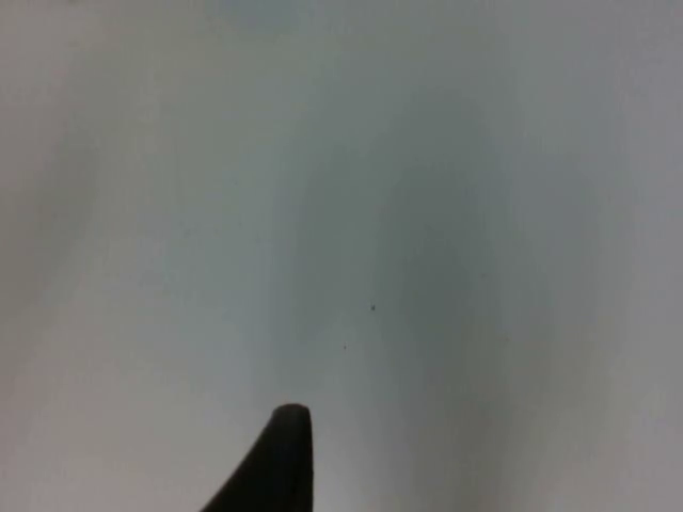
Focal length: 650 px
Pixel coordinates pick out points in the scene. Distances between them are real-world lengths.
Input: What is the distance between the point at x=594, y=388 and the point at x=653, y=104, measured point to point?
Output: 173 mm.
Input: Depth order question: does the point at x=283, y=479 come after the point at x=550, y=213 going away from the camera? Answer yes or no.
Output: No.
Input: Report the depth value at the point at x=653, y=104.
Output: 384 mm.
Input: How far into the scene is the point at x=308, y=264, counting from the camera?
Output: 359 mm.
